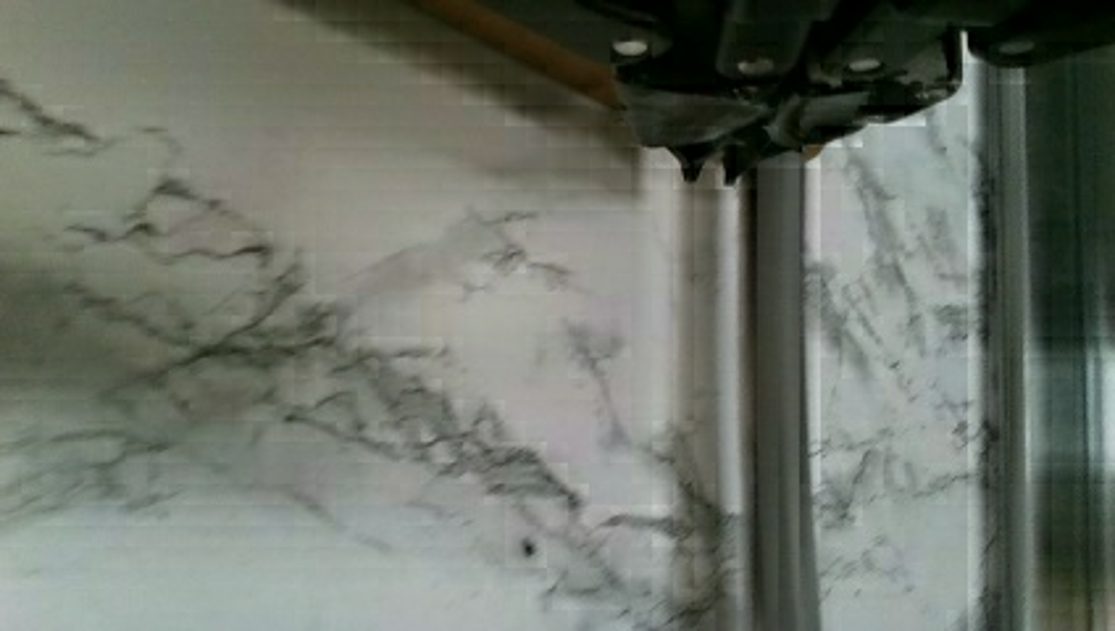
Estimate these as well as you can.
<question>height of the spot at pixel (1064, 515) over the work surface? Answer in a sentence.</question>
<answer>Measured up from the work surface, the spot at pixel (1064, 515) is at 2.2 centimeters.</answer>
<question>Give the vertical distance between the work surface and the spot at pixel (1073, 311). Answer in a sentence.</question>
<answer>Measured up from the work surface, the spot at pixel (1073, 311) is at 2.8 centimeters.</answer>
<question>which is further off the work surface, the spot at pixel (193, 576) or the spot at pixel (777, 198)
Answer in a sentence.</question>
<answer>Of the spot at pixel (193, 576) and the spot at pixel (777, 198), the spot at pixel (777, 198) is higher.</answer>
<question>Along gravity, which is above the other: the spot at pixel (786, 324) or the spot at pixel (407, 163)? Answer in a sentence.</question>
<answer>The one that's higher is the spot at pixel (786, 324).</answer>
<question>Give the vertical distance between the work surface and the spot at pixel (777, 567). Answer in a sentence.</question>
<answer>Measured up from the work surface, the spot at pixel (777, 567) is at 3.6 centimeters.</answer>
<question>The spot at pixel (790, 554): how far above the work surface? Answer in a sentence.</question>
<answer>Relative to the work surface, the height of the spot at pixel (790, 554) is 3.8 centimeters.</answer>
